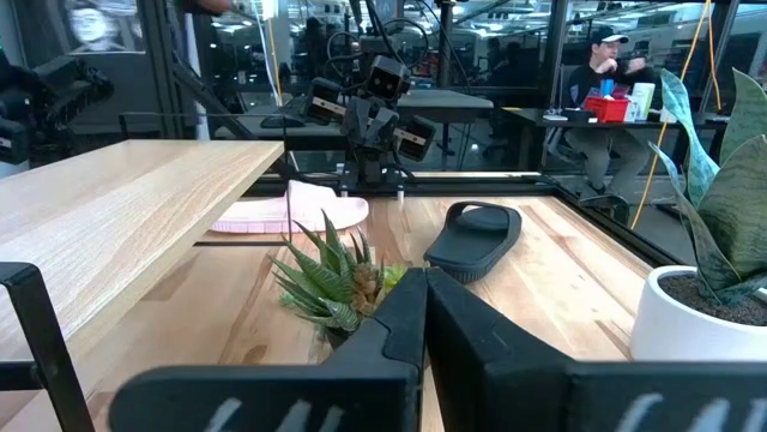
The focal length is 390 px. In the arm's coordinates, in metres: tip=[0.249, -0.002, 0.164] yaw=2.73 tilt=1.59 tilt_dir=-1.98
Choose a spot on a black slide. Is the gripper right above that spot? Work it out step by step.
Black slide: at (477, 238)
Spot straight below the gripper: below the picture
Offset right in the picture ≈ 0.112 m
Offset up in the picture ≈ 0.393 m
Picture right, in the arm's axes = (cos(yaw), sin(yaw)) = (cos(2.73), sin(2.73)) = (-0.916, 0.400)
Picture up, in the arm's axes = (-sin(yaw), cos(yaw)) = (-0.400, -0.916)
Move = offset right * picture right + offset up * picture up = 0.112 * (-0.916, 0.400) + 0.393 * (-0.400, -0.916) = (-0.260, -0.315) m
New position = tip + move = (0.249, -0.002) + (-0.260, -0.315) = (-0.011, -0.317) m
Distance to move = sqrt((-0.260)^2 + (-0.315)^2) = 0.408 m
Lined up (within 0.02 m)? 0.408 >= 0.02, so no
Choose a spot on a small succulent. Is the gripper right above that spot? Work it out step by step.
Small succulent: at (723, 210)
Spot straight below the gripper: below the picture
Offset right in the picture ≈ 0.215 m
Offset up in the picture ≈ 0.150 m
Picture right, in the arm's axes = (cos(yaw), sin(yaw)) = (cos(2.73), sin(2.73)) = (-0.916, 0.400)
Picture up, in the arm's axes = (-sin(yaw), cos(yaw)) = (-0.400, -0.916)
Move = offset right * picture right + offset up * picture up = 0.215 * (-0.916, 0.400) + 0.150 * (-0.400, -0.916) = (-0.257, -0.051) m
New position = tip + move = (0.249, -0.002) + (-0.257, -0.051) = (-0.008, -0.053) m
Distance to move = sqrt((-0.257)^2 + (-0.051)^2) = 0.262 m
Lined up (within 0.02 m)? 0.262 >= 0.02, so no
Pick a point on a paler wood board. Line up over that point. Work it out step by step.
Paler wood board: at (209, 318)
Spot straight below the gripper: below the picture
Offset right in the picture ≈ -0.190 m
Offset up in the picture ≈ 0.239 m
Picture right, in the arm's axes = (cos(yaw), sin(yaw)) = (cos(2.73), sin(2.73)) = (-0.916, 0.400)
Picture up, in the arm's axes = (-sin(yaw), cos(yaw)) = (-0.400, -0.916)
Move = offset right * picture right + offset up * picture up = -0.190 * (-0.916, 0.400) + 0.239 * (-0.400, -0.916) = (0.078, -0.295) m
New position = tip + move = (0.249, -0.002) + (0.078, -0.295) = (0.327, -0.297) m
Distance to move = sqrt(0.078^2 + (-0.295)^2) = 0.305 m
Already lined up (within 0.02 m)? 0.305 >= 0.02, so no
